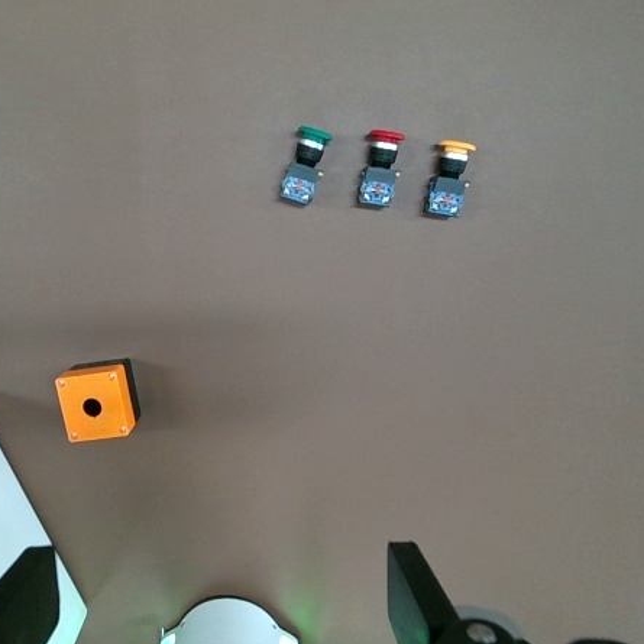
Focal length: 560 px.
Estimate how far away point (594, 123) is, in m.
0.608
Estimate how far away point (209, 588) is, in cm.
76.1
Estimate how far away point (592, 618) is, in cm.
75.4
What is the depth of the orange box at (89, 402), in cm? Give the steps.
Actual size ≈ 8.6 cm
Opposite edges: (61, 408), (136, 393)
Size in pixels = sqrt((136 - 61)^2 + (408 - 393)^2) = 76 px
Distance from the camera = focal length * actual size / size in pixels = 560 * 8.6 / 76 = 63.4 cm
